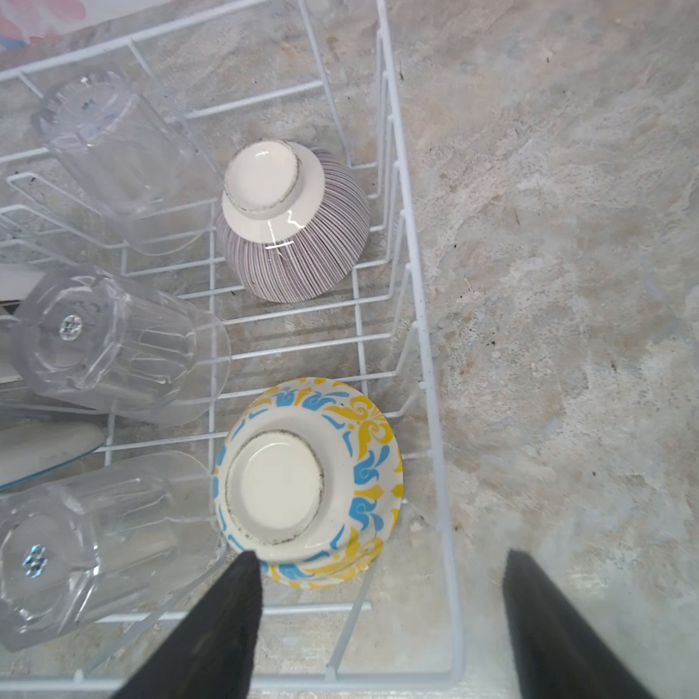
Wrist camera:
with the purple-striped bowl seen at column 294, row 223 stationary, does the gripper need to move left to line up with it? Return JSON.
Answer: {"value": true}
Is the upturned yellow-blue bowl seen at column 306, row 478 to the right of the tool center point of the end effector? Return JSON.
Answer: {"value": false}
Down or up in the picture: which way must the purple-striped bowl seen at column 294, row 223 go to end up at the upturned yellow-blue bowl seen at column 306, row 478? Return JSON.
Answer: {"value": "down"}
